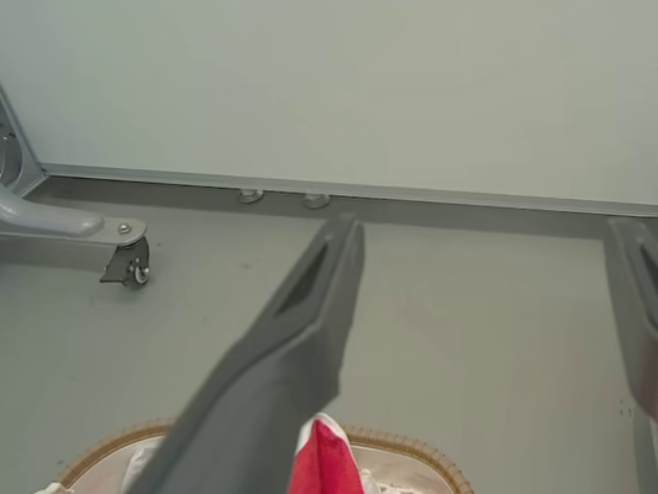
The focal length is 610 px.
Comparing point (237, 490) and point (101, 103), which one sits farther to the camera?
point (101, 103)

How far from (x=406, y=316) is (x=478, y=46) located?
336mm

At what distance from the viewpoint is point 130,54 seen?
0.832 metres

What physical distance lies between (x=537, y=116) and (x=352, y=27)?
0.789 feet

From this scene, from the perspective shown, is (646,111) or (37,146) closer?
(646,111)

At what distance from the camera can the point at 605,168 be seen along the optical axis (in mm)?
701

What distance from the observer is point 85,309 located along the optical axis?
2.846 feet

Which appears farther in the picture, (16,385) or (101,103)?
(101,103)

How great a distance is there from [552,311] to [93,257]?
63.0 centimetres

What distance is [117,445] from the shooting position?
48.8cm

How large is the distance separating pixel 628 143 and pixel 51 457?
2.378 ft

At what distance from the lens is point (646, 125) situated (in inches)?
25.60

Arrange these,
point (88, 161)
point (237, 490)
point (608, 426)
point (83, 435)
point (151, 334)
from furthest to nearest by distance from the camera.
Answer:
point (88, 161) > point (151, 334) > point (83, 435) > point (608, 426) > point (237, 490)

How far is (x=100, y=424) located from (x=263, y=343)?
69.5 centimetres

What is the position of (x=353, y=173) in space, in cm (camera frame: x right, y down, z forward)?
(3.6, -10.1, 83.3)

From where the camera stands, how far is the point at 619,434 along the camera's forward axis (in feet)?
1.884

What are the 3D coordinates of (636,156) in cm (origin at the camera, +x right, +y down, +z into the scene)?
(37.2, -11.2, 67.8)

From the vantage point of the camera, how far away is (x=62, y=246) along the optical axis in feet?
3.060

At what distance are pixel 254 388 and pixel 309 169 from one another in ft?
2.574

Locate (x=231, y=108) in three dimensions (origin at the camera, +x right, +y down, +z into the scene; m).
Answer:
(-0.122, -0.183, 0.832)

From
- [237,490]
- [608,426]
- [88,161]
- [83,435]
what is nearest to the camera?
[237,490]

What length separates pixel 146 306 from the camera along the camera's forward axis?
2.805 ft

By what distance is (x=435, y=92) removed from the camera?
0.718 meters
